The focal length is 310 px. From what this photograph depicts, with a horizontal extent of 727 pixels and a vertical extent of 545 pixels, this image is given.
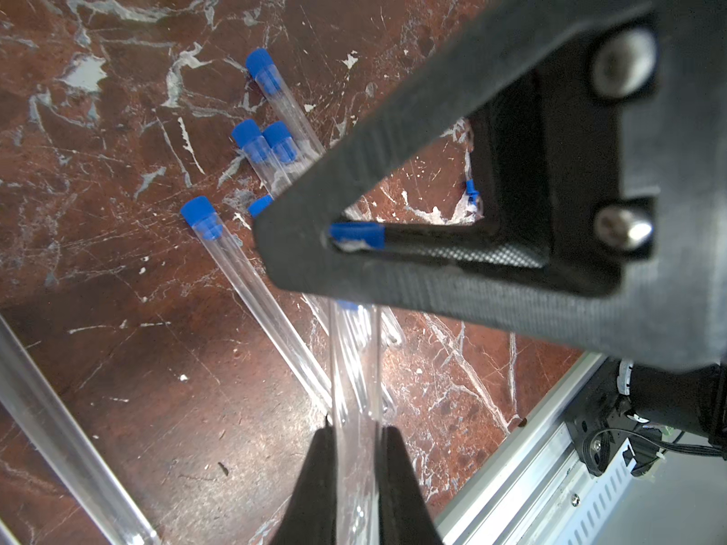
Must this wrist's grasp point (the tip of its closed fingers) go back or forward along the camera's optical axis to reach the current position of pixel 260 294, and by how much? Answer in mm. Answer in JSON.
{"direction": "forward", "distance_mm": 90}

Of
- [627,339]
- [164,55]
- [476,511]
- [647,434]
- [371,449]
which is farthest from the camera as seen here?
[647,434]

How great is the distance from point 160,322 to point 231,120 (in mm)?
118

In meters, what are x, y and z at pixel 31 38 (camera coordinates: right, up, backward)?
(-0.165, 0.109, -0.148)

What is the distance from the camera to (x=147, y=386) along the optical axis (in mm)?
160

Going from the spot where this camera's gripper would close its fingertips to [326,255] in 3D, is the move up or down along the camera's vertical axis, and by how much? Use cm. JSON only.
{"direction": "up", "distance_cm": 5.3}

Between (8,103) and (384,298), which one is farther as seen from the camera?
(8,103)

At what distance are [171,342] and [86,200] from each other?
0.262ft

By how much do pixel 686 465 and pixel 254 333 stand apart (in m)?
0.537

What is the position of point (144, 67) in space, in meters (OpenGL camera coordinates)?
(-0.122, 0.107, -0.168)

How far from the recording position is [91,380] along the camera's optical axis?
15.1 centimetres

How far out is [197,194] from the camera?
175mm

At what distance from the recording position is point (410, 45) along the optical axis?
0.245 meters

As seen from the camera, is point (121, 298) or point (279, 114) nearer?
point (121, 298)

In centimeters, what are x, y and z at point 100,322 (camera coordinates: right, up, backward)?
(-13.4, -2.4, -15.4)

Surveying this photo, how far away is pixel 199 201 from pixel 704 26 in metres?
0.181

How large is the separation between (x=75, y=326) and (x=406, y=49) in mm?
277

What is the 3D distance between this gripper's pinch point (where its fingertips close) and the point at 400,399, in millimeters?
135

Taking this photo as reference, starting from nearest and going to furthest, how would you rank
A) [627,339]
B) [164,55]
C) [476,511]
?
1. [627,339]
2. [164,55]
3. [476,511]

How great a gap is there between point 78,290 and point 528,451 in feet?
1.124

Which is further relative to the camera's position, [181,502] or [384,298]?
[181,502]

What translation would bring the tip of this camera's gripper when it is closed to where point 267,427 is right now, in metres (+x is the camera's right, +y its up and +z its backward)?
(-0.056, -0.037, -0.088)

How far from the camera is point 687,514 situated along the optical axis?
1.229 feet

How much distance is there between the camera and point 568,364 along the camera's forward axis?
0.303 metres

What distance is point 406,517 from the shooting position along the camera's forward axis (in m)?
0.062

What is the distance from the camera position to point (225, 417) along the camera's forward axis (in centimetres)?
17.5

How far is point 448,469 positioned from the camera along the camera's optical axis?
238 millimetres
